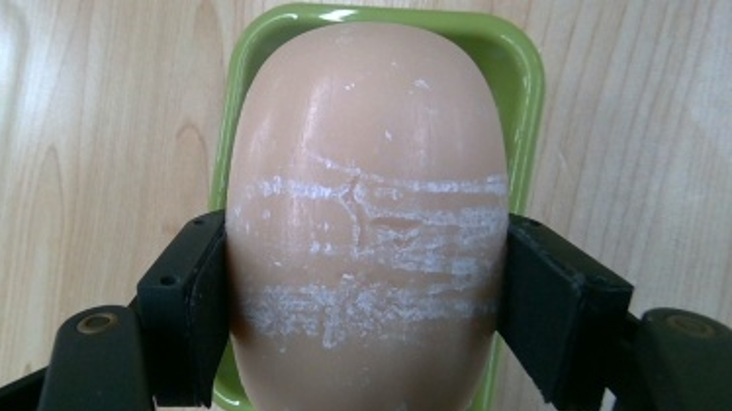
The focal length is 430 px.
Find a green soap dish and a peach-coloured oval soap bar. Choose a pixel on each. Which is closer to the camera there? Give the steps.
Green soap dish: pixel (492, 40), depth ≈ 11.7 cm
Peach-coloured oval soap bar: pixel (366, 188), depth ≈ 6.9 cm
Comparison: 6.9 < 11.7
Answer: peach-coloured oval soap bar
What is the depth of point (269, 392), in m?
0.079
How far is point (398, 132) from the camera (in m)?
0.069
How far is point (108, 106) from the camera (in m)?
0.177
